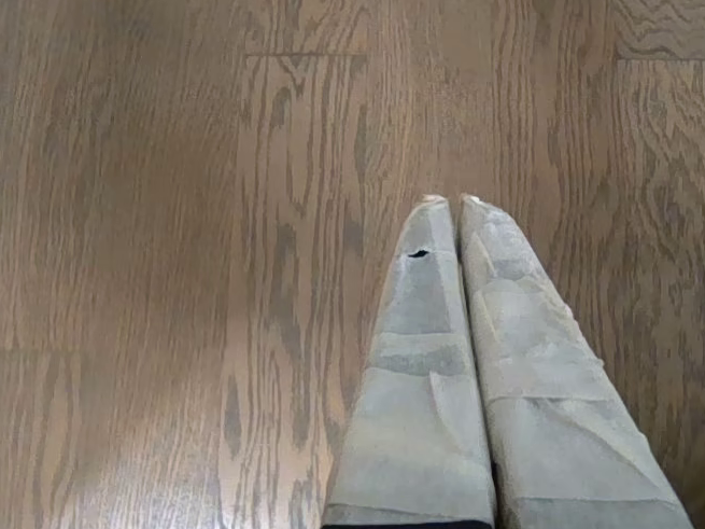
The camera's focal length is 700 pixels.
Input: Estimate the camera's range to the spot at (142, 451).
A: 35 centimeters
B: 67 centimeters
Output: B: 67 centimeters
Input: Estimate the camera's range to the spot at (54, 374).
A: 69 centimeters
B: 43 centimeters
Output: A: 69 centimeters
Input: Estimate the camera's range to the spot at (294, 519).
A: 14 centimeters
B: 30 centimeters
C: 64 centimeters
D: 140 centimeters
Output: C: 64 centimeters
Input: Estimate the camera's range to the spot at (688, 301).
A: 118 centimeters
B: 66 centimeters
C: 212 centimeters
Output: B: 66 centimeters
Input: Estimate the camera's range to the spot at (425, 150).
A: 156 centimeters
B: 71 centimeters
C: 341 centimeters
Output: B: 71 centimeters
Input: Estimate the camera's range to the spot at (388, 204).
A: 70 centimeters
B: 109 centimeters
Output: A: 70 centimeters
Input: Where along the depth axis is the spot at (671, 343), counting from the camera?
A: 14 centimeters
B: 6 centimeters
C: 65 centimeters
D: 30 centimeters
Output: C: 65 centimeters
